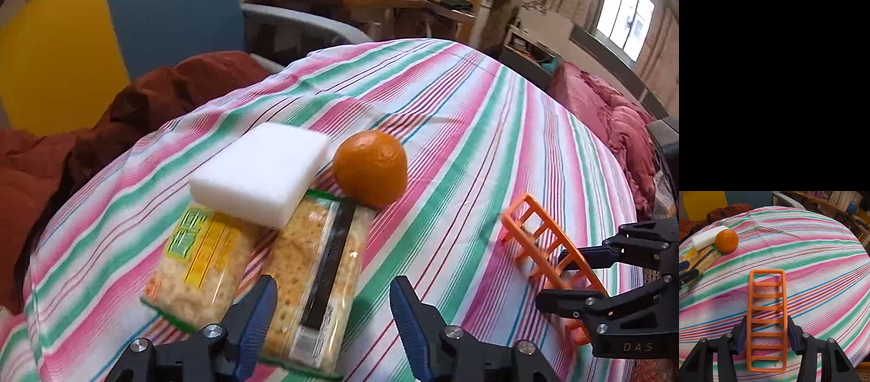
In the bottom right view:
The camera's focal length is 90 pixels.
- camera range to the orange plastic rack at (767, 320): 4.4 inches
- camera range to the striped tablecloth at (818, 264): 6.5 inches
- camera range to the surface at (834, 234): 8.8 inches
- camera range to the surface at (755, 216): 8.5 inches
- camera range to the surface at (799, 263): 6.4 inches
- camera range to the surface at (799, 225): 8.6 inches
